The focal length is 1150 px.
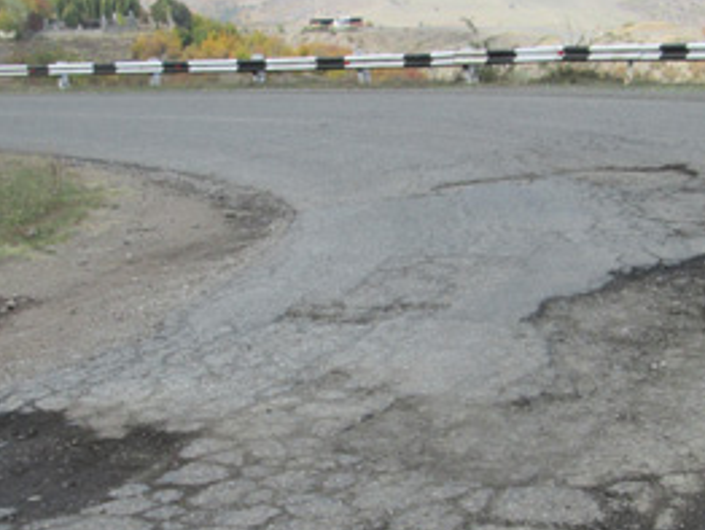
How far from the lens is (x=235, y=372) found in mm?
5949

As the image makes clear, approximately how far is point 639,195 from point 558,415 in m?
5.08

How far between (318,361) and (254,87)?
20645 millimetres

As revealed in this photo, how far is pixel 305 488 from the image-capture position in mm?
4406

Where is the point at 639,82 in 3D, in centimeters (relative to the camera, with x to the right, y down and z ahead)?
(533, -338, 2134)

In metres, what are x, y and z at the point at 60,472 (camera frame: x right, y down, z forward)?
(-1.22, 0.87, 4.80)

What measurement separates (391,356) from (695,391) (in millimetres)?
1593

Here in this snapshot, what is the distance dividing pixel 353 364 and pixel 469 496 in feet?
5.82

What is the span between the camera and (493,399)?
17.0 ft

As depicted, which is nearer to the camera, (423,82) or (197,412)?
(197,412)

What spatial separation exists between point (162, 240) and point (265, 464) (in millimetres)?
5759

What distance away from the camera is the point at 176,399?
561 cm

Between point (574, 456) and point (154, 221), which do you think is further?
point (154, 221)

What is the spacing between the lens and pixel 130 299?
7.93m

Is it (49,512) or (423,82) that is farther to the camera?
(423,82)

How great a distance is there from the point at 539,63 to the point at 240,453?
65.7 ft

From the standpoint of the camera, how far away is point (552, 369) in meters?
5.52

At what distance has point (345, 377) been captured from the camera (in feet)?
18.7

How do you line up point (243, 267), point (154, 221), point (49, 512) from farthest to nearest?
point (154, 221) > point (243, 267) > point (49, 512)

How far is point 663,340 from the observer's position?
19.2 ft

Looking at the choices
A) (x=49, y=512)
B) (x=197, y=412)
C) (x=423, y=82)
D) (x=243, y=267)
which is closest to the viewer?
(x=49, y=512)

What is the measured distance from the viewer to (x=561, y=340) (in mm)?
5958

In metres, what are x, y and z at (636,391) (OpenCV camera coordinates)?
(1.30, 0.58, 5.17)
